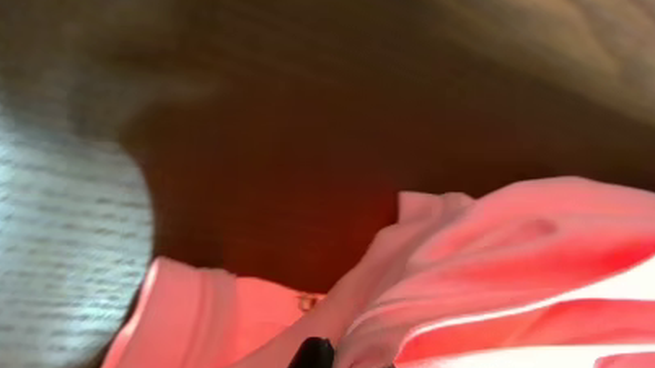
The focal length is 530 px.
What distance separates pixel 303,88 from the camera? [centimetres]
14.4 centimetres

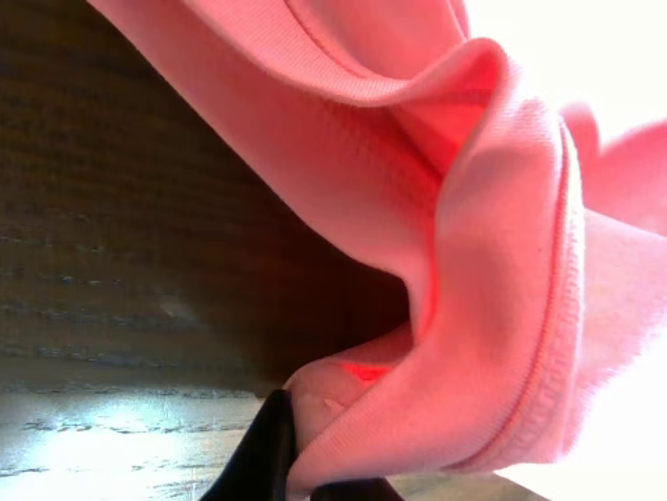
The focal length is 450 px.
What distance separates pixel 97,63 from the camera? [centimetres]
6.4 centimetres

